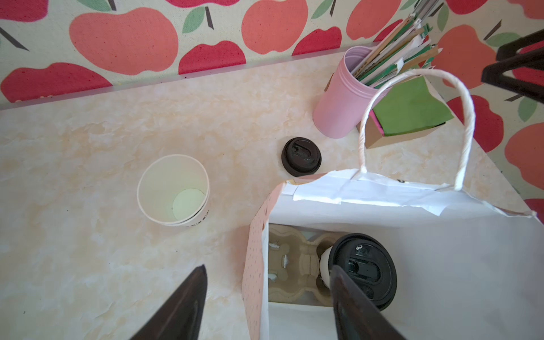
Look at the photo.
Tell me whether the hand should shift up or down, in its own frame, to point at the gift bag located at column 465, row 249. To aim directly at the gift bag located at column 465, row 249, the end effector must shift, in its own frame, down.
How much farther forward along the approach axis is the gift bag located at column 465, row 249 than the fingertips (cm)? Approximately 7.5 cm.
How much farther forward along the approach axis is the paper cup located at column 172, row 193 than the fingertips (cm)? Approximately 21.1 cm.
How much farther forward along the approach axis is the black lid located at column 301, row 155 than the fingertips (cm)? Approximately 32.1 cm.
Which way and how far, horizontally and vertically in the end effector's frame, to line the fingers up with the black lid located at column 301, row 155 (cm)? Move the gripper 7.3 cm right and 7.9 cm down.
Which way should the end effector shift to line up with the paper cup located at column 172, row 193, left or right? Should be left.
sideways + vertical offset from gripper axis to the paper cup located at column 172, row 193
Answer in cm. In the gripper's frame, pointing the fingers straight at the paper cup located at column 172, row 193 calls for a shift of 16.4 cm left and 9.8 cm down.
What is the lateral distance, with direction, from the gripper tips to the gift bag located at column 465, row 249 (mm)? That's 203 mm right.
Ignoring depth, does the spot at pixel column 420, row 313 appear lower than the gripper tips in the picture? Yes.
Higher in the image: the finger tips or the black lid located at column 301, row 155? The black lid located at column 301, row 155 is higher in the image.
